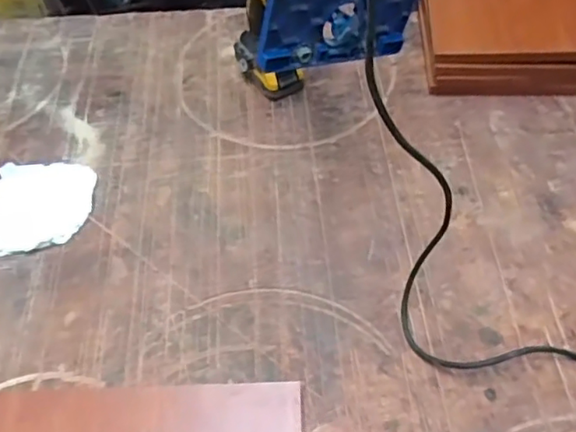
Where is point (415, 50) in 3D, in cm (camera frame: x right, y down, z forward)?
(20.1, -25.6, 94.4)

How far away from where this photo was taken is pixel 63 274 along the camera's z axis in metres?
0.735

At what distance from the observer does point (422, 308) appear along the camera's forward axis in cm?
68.2

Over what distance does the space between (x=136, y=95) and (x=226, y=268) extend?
1.147 ft

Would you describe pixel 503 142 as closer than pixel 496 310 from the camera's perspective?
No

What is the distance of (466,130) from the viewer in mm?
846

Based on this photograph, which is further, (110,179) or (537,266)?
(110,179)

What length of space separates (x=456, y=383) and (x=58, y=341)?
44.8 cm

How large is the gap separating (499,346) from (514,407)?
7.0 centimetres

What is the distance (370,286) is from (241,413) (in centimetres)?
21.8

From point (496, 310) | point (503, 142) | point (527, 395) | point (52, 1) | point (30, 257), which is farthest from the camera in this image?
point (52, 1)

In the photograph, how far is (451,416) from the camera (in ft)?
1.970

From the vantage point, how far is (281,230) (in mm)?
760

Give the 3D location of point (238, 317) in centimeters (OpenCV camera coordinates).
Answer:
(-5.6, 11.9, 68.6)

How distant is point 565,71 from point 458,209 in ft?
0.928

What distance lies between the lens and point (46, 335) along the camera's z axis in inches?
26.92

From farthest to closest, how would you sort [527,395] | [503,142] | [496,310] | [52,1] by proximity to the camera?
[52,1], [503,142], [496,310], [527,395]

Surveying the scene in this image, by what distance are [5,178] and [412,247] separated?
547mm

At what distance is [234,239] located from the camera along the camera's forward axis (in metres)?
0.756

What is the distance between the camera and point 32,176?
82.5 cm

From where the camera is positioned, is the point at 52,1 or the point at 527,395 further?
the point at 52,1

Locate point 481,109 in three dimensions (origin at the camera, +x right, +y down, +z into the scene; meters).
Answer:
(0.292, -0.158, 0.892)

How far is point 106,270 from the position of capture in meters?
0.738
